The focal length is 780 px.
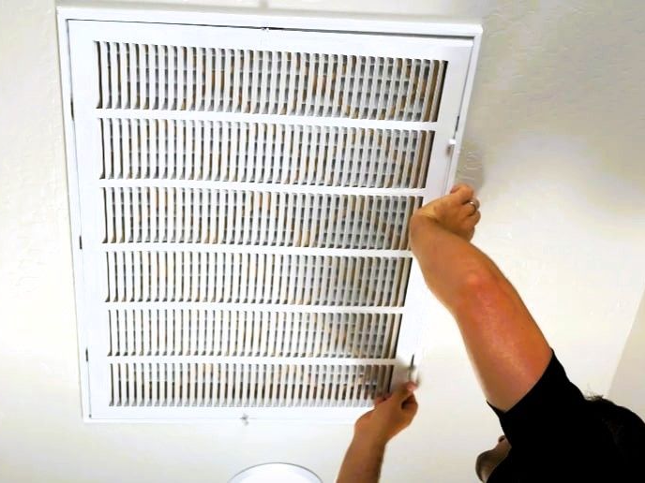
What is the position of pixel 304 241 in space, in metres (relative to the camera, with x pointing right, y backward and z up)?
(-0.03, -1.39, 0.00)

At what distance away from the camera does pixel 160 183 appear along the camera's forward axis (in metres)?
1.31

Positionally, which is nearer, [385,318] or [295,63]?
[295,63]

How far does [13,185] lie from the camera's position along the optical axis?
131 cm

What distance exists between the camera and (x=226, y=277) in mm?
1424

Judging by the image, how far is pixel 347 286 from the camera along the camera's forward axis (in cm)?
145

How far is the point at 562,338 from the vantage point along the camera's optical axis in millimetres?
1581

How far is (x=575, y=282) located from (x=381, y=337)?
0.39 metres

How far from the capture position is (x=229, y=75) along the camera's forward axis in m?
1.24

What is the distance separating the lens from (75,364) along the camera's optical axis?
1497mm

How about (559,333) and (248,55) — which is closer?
(248,55)

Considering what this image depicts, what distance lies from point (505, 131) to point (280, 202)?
16.2 inches

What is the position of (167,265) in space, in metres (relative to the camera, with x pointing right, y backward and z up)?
(-0.28, -1.40, -0.04)

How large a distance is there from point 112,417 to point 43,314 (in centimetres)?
26

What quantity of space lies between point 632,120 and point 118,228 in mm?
919

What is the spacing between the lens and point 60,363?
149 centimetres

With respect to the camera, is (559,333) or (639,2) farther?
(559,333)

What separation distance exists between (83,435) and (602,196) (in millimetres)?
1123

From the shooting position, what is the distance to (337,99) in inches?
50.5

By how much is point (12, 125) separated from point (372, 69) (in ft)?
1.95

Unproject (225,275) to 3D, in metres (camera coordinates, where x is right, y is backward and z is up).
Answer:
(-0.18, -1.42, -0.06)
